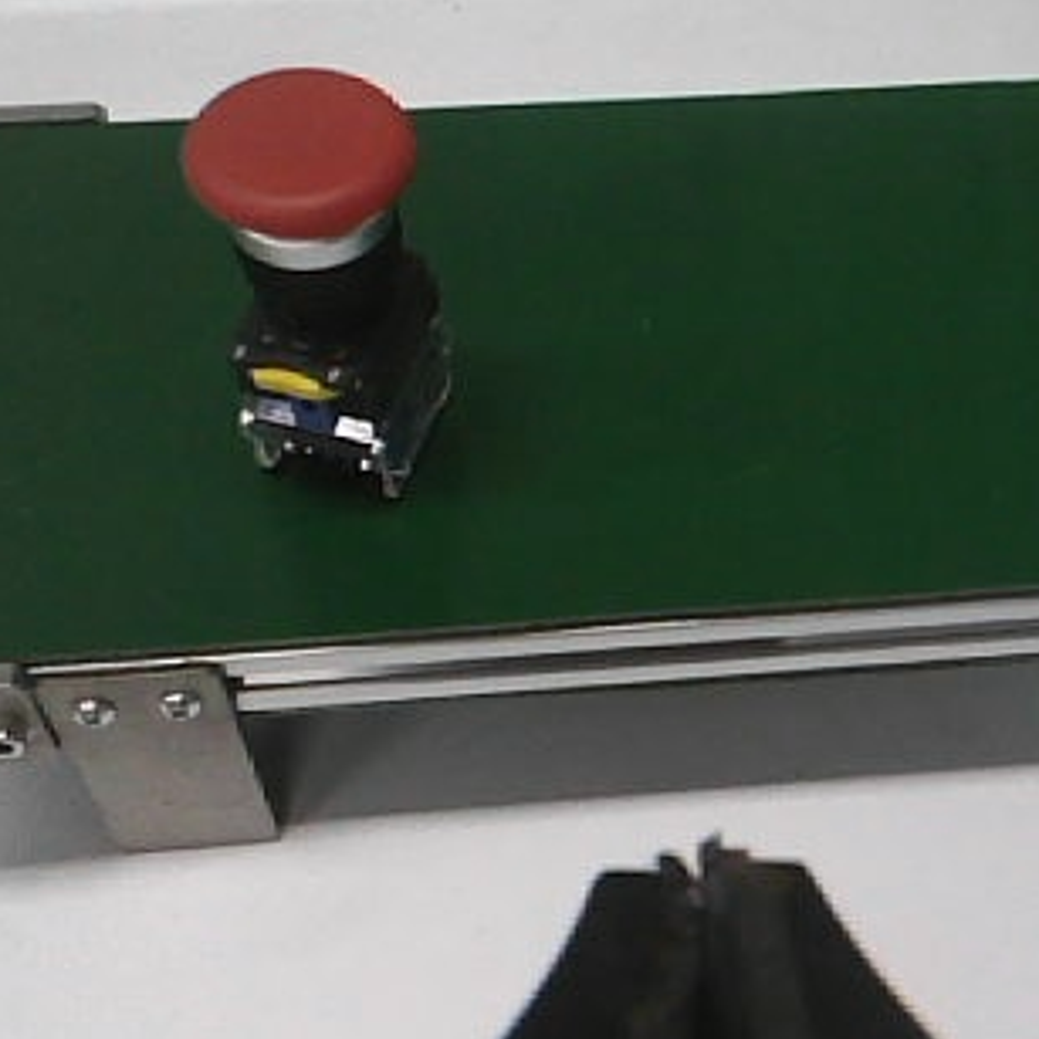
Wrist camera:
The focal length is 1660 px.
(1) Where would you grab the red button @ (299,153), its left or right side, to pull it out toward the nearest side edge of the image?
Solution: left
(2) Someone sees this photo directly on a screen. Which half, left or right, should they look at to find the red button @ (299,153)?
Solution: left
